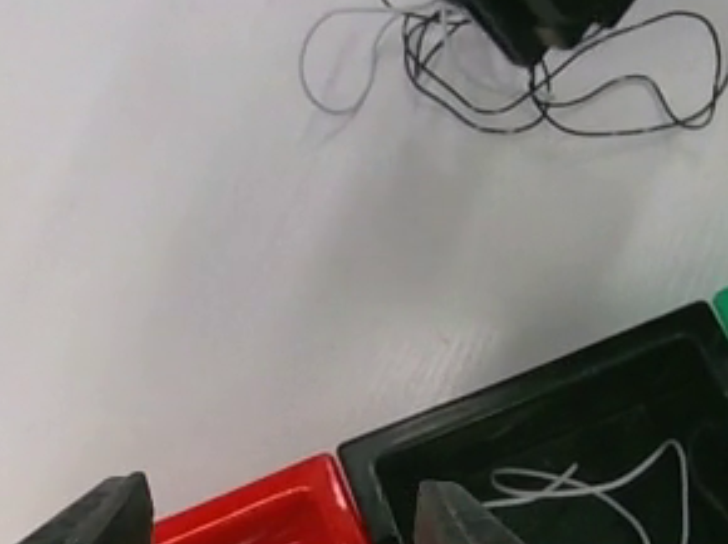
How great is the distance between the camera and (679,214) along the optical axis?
391mm

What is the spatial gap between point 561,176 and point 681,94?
0.060 meters

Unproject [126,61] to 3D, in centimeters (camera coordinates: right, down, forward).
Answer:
(-10.5, -9.2, 44.1)

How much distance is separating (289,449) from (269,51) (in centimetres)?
17.5

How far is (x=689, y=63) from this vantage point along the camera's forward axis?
1.359 feet

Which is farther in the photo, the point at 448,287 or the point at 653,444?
the point at 448,287

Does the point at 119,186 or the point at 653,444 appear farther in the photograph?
the point at 119,186

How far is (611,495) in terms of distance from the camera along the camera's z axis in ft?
1.148

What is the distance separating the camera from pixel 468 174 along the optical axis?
40.5 cm

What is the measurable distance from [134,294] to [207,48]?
4.54 inches

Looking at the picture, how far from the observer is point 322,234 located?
1.320 feet

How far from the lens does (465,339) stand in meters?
0.381

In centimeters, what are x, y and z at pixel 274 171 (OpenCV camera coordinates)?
(-3.7, -4.1, 41.4)

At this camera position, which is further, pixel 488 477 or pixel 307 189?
pixel 307 189

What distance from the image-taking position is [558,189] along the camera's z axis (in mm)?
399

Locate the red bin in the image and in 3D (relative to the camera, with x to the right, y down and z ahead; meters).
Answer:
(264,497), at (-0.030, 0.068, 0.289)

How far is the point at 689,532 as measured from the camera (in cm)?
34.2

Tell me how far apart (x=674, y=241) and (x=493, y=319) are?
0.076m
